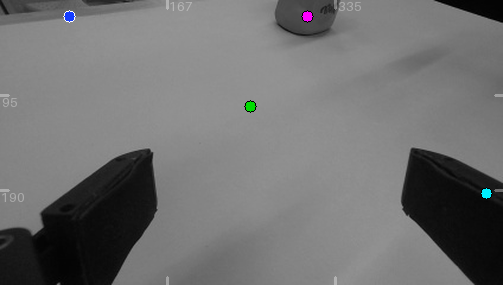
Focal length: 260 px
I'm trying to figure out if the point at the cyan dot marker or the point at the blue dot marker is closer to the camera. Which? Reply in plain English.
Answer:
Closer: the point at the cyan dot marker
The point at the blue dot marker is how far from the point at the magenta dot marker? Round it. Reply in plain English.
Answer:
I'd say 0.32 m.
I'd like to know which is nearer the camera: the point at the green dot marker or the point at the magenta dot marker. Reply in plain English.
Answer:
The point at the green dot marker is closest.
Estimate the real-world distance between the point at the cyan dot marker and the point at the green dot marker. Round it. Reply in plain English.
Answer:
Roughly 0.18 m in a straight line.
